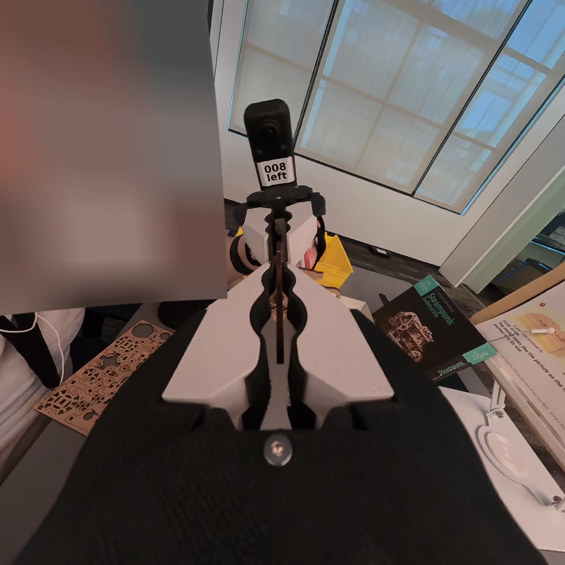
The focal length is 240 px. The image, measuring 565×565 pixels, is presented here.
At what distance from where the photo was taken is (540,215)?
8.696ft

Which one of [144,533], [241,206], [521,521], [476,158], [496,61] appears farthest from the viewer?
[476,158]

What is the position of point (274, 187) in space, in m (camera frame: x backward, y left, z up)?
(-0.281, 0.009, 0.112)

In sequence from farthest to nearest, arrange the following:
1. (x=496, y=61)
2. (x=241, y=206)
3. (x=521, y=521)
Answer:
(x=496, y=61) > (x=521, y=521) > (x=241, y=206)

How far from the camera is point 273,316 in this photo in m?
0.509

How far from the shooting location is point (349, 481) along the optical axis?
0.149ft

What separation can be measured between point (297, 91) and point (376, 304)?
2.599 m

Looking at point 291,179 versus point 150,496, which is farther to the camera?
point 291,179

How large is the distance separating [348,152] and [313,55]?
36.28 inches

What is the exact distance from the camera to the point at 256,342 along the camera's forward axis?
8.0 centimetres

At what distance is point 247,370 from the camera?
0.071 metres

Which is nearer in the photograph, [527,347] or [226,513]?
[226,513]

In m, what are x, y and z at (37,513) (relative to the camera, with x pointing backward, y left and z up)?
(-0.219, 0.224, -0.211)

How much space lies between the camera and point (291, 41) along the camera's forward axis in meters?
2.183

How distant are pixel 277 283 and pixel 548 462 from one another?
2.589 ft

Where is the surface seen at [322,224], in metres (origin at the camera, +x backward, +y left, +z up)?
(-0.272, -0.046, 0.066)

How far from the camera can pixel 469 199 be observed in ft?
9.669

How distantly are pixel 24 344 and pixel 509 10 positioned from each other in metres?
3.760

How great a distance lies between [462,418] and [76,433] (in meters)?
0.604

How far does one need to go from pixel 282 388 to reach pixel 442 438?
36.6cm

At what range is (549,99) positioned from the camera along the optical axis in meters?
2.350

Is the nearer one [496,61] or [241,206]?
[241,206]

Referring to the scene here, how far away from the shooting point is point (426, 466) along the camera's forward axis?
4.8cm
